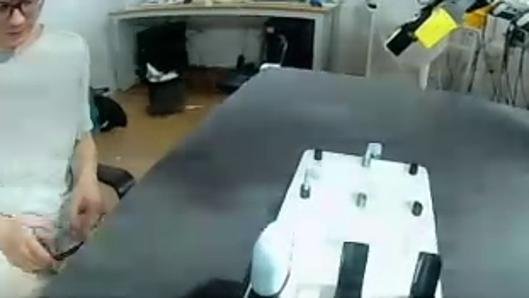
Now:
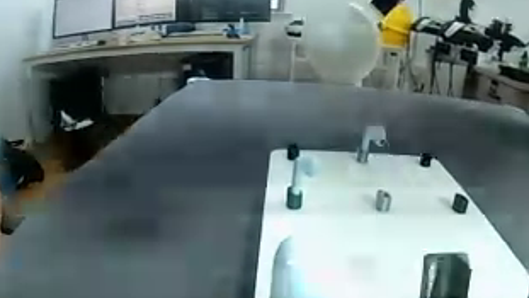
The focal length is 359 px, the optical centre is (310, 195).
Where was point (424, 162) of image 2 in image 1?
[412, 170]
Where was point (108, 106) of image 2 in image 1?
[192, 57]
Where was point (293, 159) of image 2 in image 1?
[317, 159]
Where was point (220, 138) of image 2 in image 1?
[274, 133]
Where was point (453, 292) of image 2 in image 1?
[354, 267]
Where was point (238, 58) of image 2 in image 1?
[320, 25]
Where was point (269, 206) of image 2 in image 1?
[290, 194]
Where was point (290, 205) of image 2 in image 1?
[302, 195]
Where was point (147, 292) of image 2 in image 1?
[209, 238]
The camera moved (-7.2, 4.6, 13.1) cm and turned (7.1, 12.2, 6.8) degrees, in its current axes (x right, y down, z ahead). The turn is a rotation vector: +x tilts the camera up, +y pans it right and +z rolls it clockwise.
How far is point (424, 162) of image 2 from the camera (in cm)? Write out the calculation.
In image 1: (412, 170)
Lens distortion: small
With the camera's turn undone = (412, 170) rotated by (-7.1, -12.2, -6.8) degrees = (332, 208)
Disparity in x = 332 - 424 = -92 px
Pixels from centre = 332 - 310 = 22 px
Depth = (focal length * move right - pixels from centre * move ahead) / disparity = (359 * (-7.2) - 22 * 13.1) / (-92) = (-2584.8 - 288.2) / (-92) = -2873 / (-92) = 31.2 cm
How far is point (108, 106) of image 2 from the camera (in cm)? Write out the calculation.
In image 1: (192, 57)
Lens distortion: too large to triangulate
Depth by eye ~ 262.9 cm
